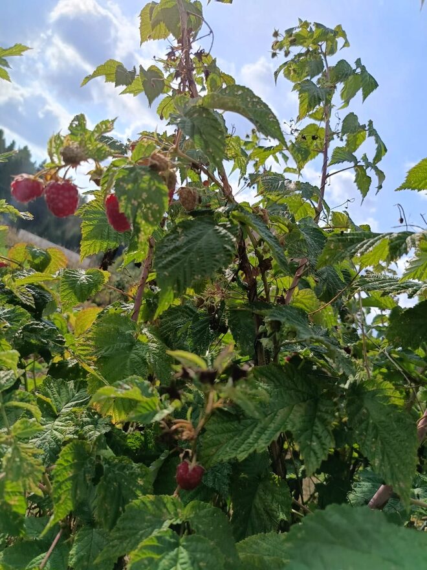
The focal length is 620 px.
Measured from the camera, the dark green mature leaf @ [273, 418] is 35 cm away.
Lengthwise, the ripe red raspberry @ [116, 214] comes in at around 2 cm.
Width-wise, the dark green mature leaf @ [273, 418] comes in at 7 cm.
